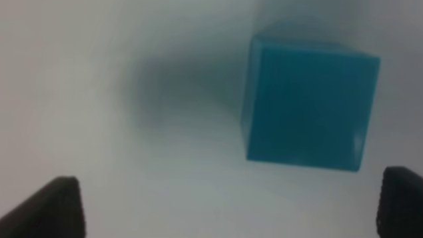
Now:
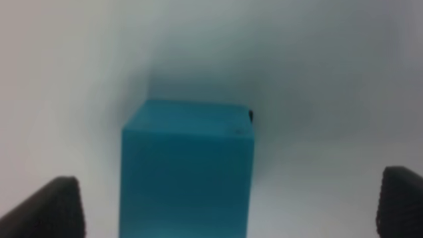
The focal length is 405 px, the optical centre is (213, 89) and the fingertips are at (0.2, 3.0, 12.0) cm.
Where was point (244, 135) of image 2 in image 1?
[369, 56]
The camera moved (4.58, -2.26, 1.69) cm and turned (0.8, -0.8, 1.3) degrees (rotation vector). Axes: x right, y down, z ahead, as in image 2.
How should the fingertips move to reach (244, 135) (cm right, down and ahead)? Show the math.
Match in image 1: (369, 56)
Lens distortion: small
With the camera's turn undone = (369, 56) rotated by (-0.8, 0.8, -1.3) degrees = (375, 58)
Disparity in x = 375 − 244 = 131 px
Pixels from centre = 375 − 213 = 162 px
Depth = (focal length × move right − pixels from centre × move ahead) ÷ disparity = (405 × 4.58 − 162 × 1.69) ÷ 131 = (1854.9 − 273.78) ÷ 131 = 1581.12 ÷ 131 = 12.1 cm
Right of the camera = (x − centre x) × depth ÷ focal length = (244 − 213) × 12.1 ÷ 405 = 0.9 cm
Down from the camera = (y − centre y) × depth ÷ focal length = (135 − 89) × 12.1 ÷ 405 = 1.4 cm
Offset = (right, down, depth) − fingertips = (0.9, 1.4, 12.1) − (0.2, 3.0, 12.0) = (0.7, -1.6, 0.1) cm
Between the fingers? maybe
